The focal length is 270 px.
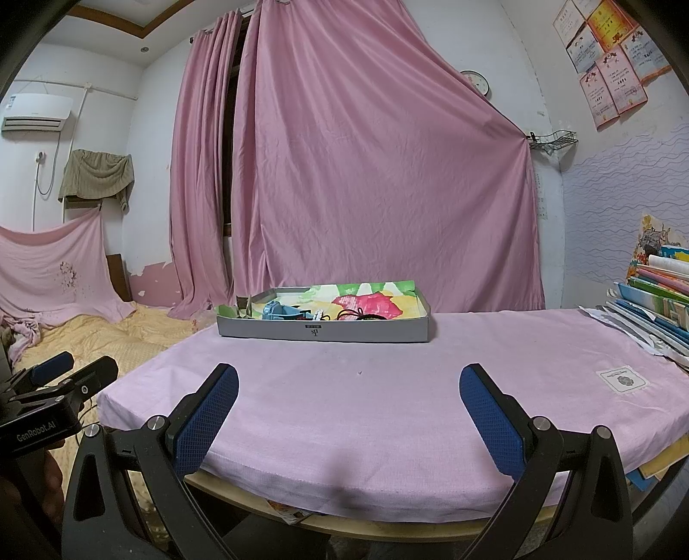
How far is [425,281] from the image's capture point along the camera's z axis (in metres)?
1.177

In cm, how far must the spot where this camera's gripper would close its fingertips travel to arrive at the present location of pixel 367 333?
23.7

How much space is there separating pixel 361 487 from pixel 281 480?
0.056 metres

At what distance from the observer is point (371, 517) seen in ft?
0.442

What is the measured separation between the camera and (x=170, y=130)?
1.500m

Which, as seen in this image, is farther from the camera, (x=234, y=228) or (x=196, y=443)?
(x=234, y=228)

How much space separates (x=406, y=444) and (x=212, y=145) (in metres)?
1.800

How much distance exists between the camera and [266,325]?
15.23 inches

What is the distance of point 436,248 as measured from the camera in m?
1.155

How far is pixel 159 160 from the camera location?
1.591 m

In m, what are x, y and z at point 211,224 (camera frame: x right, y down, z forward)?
(-0.836, -0.411, 1.453)

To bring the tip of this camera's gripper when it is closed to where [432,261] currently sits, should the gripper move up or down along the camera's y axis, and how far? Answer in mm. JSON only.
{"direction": "up", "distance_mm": 169}

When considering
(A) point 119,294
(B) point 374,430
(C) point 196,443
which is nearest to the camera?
(C) point 196,443

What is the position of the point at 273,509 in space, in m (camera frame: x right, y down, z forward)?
(-0.082, 0.246, 0.213)

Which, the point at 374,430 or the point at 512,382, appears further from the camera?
the point at 512,382

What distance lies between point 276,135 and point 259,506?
144.0 centimetres

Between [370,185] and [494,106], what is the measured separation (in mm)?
864

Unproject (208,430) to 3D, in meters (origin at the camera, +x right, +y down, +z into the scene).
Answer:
(-0.050, 0.050, 0.076)

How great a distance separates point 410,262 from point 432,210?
267 millimetres

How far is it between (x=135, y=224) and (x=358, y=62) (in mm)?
2242

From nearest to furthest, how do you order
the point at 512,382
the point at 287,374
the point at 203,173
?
the point at 512,382 → the point at 287,374 → the point at 203,173

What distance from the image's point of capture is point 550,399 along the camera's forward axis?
0.183 metres

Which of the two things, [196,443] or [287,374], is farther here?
[287,374]

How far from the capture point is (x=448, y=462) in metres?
0.147

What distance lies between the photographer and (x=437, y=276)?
1164 millimetres

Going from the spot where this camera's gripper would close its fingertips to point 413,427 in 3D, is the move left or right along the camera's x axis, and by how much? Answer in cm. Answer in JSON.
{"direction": "right", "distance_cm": 5.4}

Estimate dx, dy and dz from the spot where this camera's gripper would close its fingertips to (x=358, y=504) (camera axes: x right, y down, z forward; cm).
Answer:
(0.7, 10.7, 0.5)
